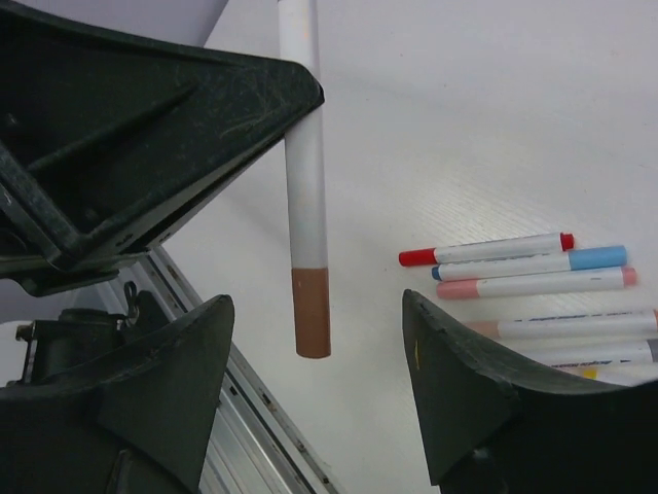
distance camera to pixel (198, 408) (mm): 109
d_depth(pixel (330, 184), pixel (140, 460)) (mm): 317
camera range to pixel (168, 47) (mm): 111
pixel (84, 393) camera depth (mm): 63
